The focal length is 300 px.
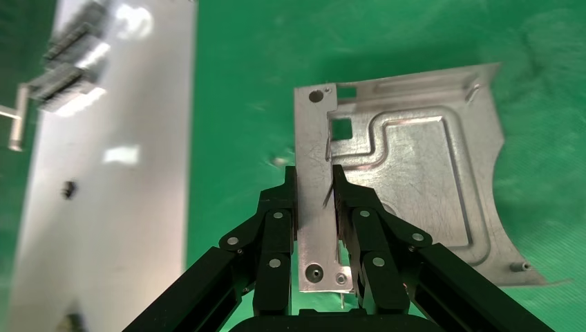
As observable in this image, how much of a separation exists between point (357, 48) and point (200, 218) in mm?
180

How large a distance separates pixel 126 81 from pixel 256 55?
0.34 m

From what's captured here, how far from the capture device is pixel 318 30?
24.3cm

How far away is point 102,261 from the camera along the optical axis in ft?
1.49

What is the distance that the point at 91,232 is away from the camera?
0.47m

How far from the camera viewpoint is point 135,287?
42.3 cm

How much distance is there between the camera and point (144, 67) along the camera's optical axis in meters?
0.49

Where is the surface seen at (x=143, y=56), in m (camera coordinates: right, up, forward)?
(-0.248, 0.187, 0.492)

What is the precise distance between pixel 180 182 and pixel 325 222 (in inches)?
12.68

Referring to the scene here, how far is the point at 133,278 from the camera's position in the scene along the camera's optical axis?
0.43 meters

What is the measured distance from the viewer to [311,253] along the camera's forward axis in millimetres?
146

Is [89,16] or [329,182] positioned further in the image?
[89,16]

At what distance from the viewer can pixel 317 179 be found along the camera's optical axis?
6.16 inches

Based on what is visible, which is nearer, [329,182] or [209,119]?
[329,182]

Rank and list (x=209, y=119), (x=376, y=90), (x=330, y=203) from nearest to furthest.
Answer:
(x=330, y=203), (x=376, y=90), (x=209, y=119)

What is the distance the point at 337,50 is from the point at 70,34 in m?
0.56

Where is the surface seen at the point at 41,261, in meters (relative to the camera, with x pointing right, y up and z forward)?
(-0.435, -0.159, 0.514)

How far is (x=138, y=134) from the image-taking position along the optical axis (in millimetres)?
465

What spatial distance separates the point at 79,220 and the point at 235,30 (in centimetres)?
42.1

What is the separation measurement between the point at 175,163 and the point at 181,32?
212mm

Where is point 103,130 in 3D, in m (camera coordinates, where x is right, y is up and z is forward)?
(-0.316, 0.065, 0.495)

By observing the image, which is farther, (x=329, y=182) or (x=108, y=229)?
(x=108, y=229)

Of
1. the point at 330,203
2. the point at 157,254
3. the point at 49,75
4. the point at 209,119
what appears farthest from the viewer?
the point at 49,75
